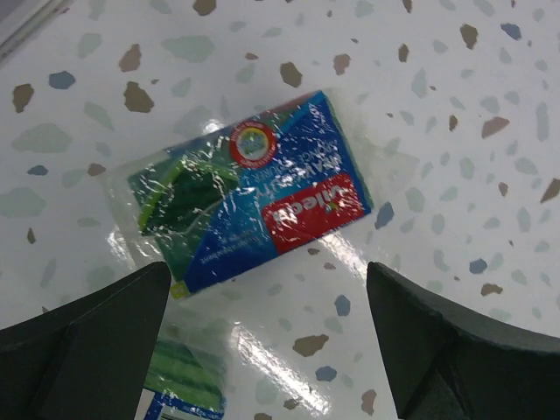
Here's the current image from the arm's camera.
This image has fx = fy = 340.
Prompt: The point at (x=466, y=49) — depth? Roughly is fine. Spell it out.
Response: twenty-six centimetres

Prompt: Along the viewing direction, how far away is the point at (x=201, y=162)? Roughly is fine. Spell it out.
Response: seventeen centimetres

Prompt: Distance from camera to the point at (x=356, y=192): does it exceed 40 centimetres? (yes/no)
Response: no

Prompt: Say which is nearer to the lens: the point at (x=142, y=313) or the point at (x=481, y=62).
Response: the point at (x=142, y=313)

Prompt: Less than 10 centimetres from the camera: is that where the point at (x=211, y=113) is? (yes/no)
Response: no

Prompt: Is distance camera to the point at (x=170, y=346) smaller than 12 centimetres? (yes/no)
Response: no

